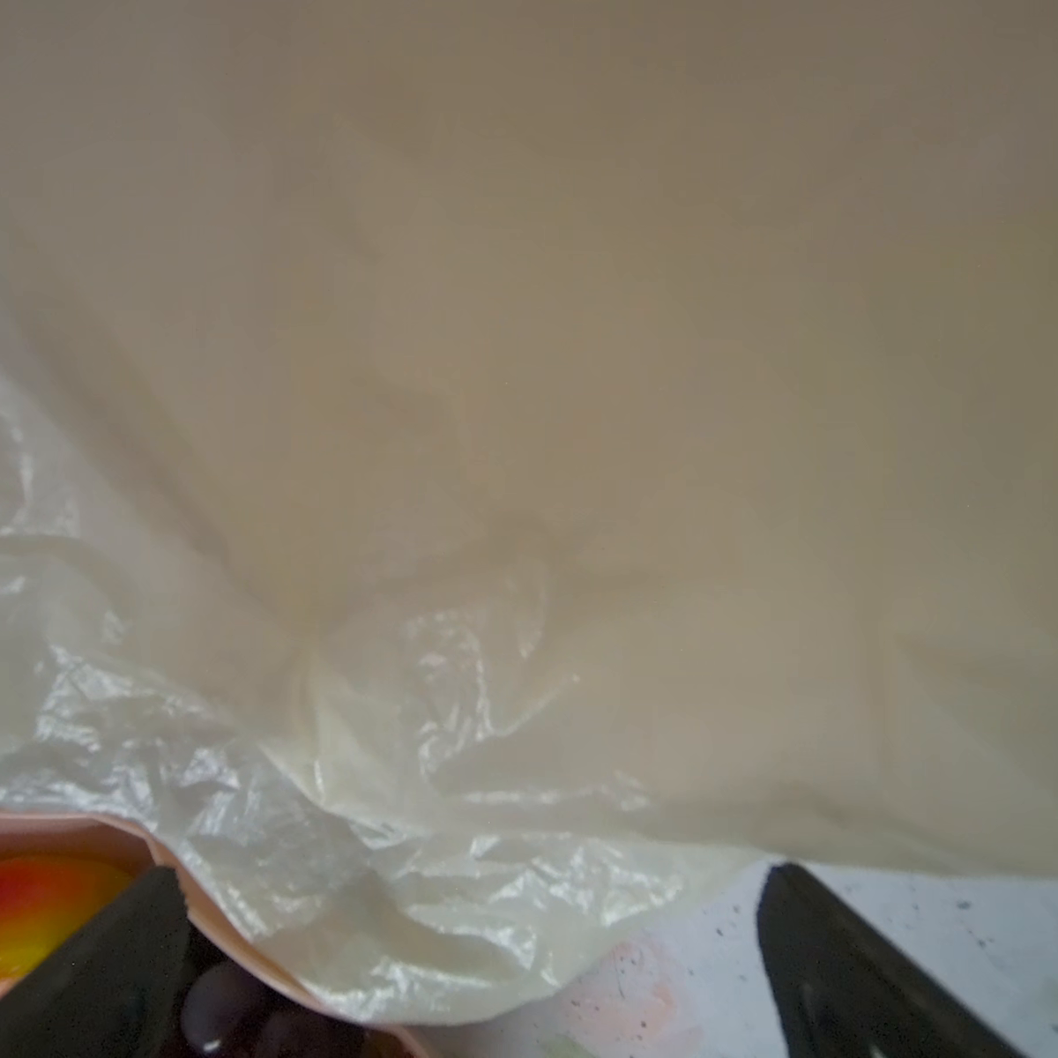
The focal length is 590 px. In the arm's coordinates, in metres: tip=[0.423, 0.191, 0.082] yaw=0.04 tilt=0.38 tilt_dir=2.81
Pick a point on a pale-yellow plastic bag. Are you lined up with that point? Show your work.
Pale-yellow plastic bag: at (467, 413)
Going straight down, the gripper lands at: (555, 679)
Gap right in the picture ~ -0.023 m
Gap up in the picture ~ 0.063 m
Picture right, in the arm's axes = (cos(yaw), sin(yaw)) = (cos(0.04), sin(0.04)) = (0.999, 0.040)
Picture up, in the arm's axes = (-sin(yaw), cos(yaw)) = (-0.040, 0.999)
Move = gap right * picture right + gap up * picture up = -0.023 * (0.999, 0.040) + 0.063 * (-0.040, 0.999) = (-0.025, 0.062) m
New position = tip + move = (0.423, 0.191) + (-0.025, 0.062) = (0.398, 0.253) m
Distance to move = sqrt((-0.025)**2 + 0.062**2) = 0.067 m
Lined up (within 0.02 m)? 0.067 >= 0.02, so no
